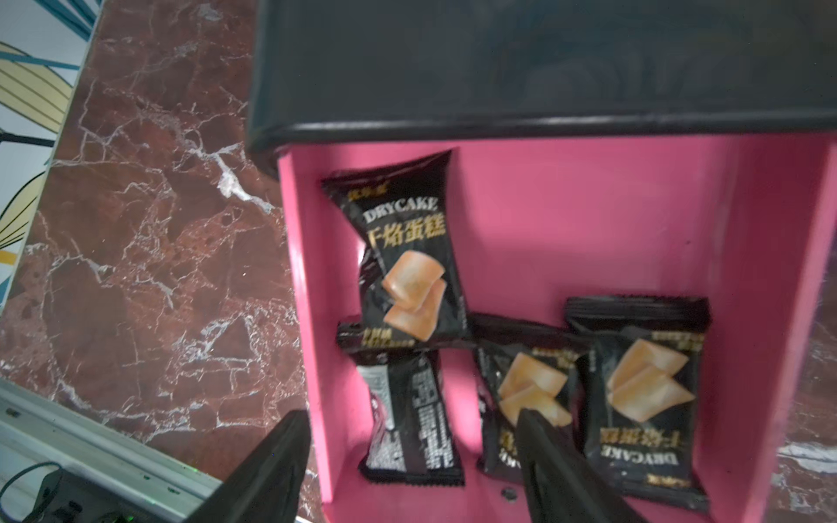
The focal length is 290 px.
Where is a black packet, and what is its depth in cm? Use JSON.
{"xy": [637, 434], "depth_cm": 12.3}
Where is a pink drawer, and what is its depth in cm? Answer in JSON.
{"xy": [684, 215], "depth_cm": 11.7}
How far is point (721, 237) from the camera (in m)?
0.111
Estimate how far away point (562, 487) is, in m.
0.070
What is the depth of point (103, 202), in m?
0.315
